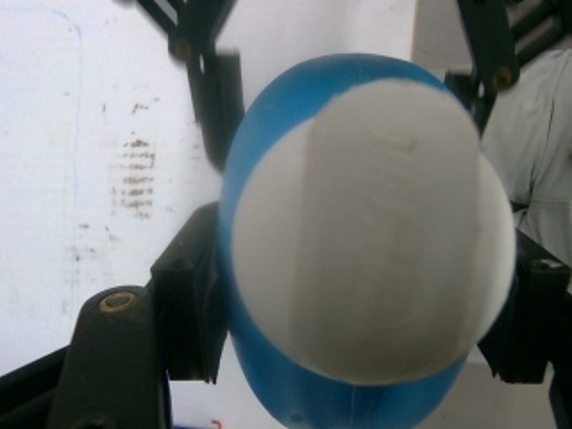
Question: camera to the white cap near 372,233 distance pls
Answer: I'd say 64 millimetres.

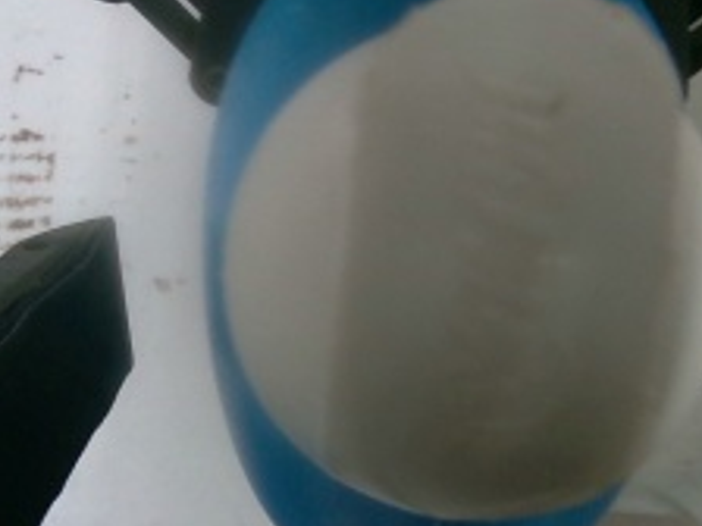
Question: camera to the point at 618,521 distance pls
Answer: I'd say 1024 millimetres.

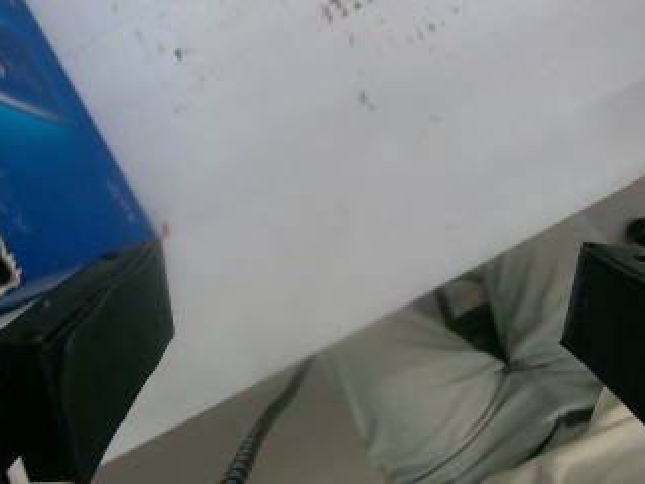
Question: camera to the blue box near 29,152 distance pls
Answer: I'd say 237 millimetres.

